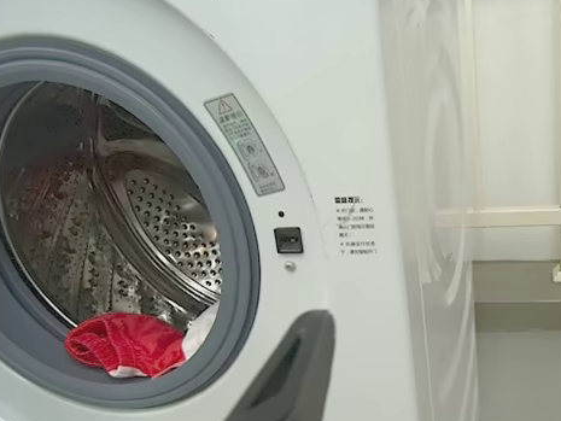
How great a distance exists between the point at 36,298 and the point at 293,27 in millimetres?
436

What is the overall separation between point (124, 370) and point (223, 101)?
30.0 centimetres

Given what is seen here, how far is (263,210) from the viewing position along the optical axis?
47.9 centimetres

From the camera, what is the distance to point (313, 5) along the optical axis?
1.310 feet

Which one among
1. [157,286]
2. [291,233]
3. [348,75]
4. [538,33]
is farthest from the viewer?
[538,33]

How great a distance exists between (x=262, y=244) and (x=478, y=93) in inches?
32.54

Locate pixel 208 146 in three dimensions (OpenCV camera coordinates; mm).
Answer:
(-52, -49, 481)

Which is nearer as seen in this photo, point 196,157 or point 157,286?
point 196,157

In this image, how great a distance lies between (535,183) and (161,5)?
94.5cm

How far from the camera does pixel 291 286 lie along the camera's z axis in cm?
48.8

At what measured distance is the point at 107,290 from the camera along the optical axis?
823 mm

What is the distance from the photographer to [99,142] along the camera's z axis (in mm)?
862

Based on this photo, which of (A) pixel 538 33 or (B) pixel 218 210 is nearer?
(B) pixel 218 210

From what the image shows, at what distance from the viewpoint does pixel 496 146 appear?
1.17 meters

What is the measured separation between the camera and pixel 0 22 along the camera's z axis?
1.688ft

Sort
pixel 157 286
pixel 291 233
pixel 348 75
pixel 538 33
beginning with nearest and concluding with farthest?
pixel 348 75 → pixel 291 233 → pixel 157 286 → pixel 538 33

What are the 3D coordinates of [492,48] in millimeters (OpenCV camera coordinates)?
(422, -330, 1126)

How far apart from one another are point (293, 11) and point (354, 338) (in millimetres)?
244

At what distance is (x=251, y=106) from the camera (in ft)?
1.49

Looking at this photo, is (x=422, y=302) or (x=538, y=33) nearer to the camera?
(x=422, y=302)

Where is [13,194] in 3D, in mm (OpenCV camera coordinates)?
(-274, -16, 705)

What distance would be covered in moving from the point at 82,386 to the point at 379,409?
29.7 centimetres

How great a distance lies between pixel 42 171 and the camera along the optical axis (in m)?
0.77
